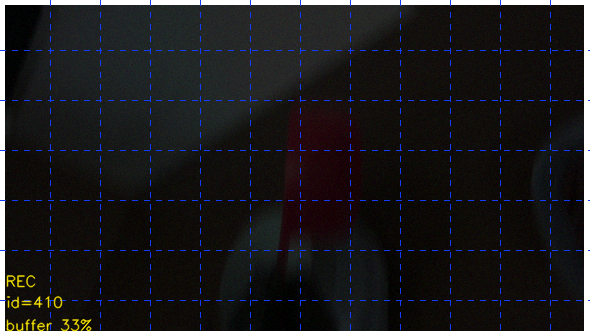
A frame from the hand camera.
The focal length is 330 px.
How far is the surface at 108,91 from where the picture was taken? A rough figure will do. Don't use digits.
Six hundred eighty-five millimetres.
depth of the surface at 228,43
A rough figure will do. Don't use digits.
Five hundred fifty-two millimetres.
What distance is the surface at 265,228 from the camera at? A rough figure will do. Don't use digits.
Three hundred thirty-five millimetres.
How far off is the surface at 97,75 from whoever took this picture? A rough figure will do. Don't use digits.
Six hundred fifty-one millimetres.
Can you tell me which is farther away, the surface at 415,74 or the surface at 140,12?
The surface at 140,12.
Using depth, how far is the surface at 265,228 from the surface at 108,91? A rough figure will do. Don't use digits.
Five hundred fifty-three millimetres.
